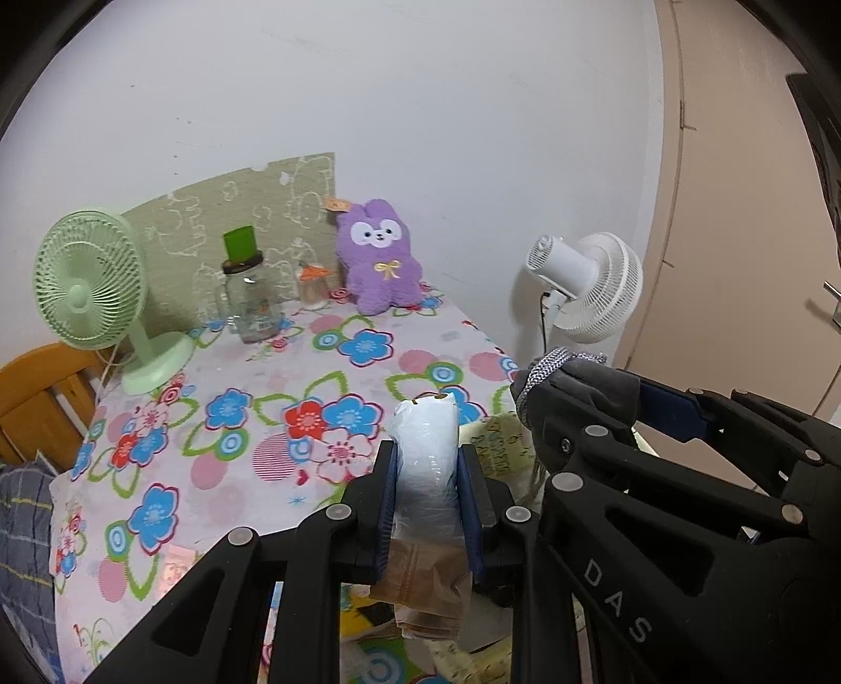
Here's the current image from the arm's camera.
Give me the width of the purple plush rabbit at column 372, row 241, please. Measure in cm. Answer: 11.8 cm
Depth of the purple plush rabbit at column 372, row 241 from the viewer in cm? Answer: 52.2 cm
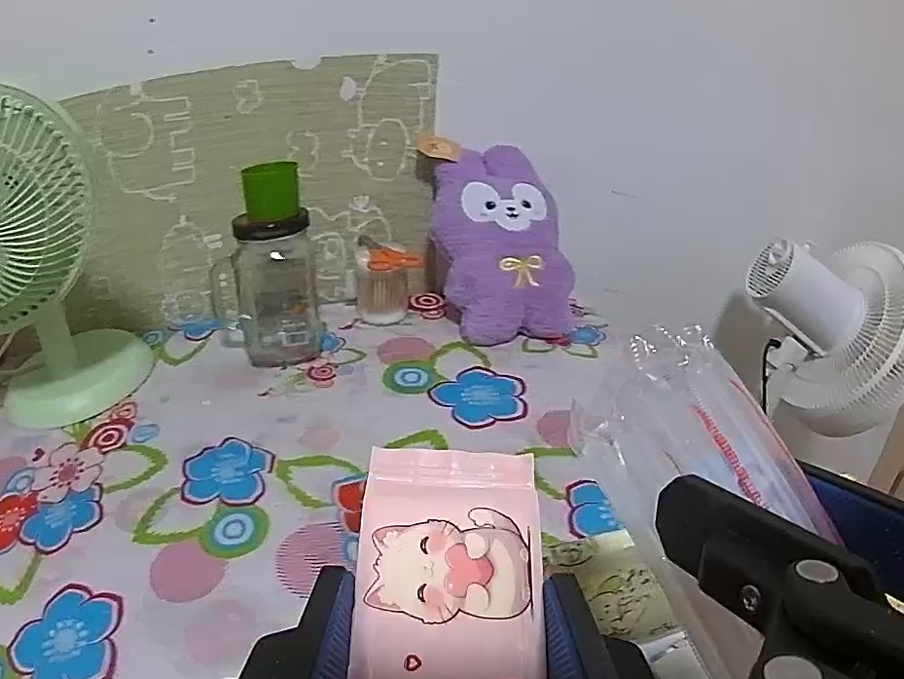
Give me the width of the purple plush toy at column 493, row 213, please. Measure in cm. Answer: 11.8 cm
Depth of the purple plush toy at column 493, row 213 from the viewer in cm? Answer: 57.1 cm
